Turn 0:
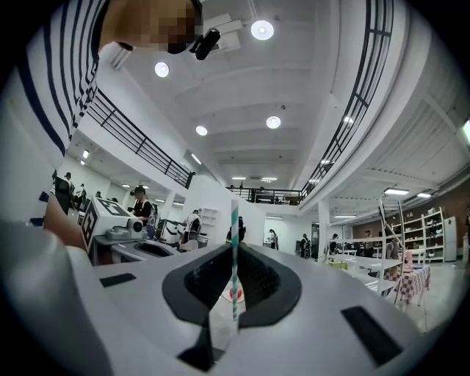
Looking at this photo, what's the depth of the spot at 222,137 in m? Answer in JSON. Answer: {"result_m": 5.99}
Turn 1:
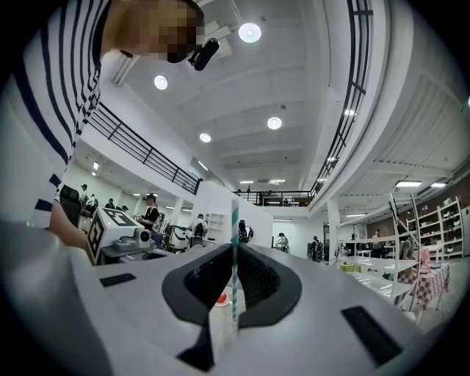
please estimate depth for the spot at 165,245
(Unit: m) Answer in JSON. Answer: {"result_m": 3.18}
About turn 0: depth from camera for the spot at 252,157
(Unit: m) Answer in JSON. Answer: {"result_m": 7.20}
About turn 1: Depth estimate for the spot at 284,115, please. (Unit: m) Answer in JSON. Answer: {"result_m": 4.12}
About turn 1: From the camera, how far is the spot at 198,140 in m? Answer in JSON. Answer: {"result_m": 5.95}
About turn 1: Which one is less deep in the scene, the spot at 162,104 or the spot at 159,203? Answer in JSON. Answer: {"result": "spot at 162,104"}
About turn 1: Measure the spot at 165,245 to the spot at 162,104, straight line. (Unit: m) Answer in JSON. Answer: {"result_m": 5.85}
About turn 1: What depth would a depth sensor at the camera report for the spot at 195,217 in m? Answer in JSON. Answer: {"result_m": 5.00}
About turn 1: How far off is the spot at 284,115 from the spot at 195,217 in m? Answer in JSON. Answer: {"result_m": 6.20}
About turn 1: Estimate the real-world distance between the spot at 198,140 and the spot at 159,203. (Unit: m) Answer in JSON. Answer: {"result_m": 5.80}
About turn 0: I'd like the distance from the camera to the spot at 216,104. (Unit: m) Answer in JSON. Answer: {"result_m": 4.11}
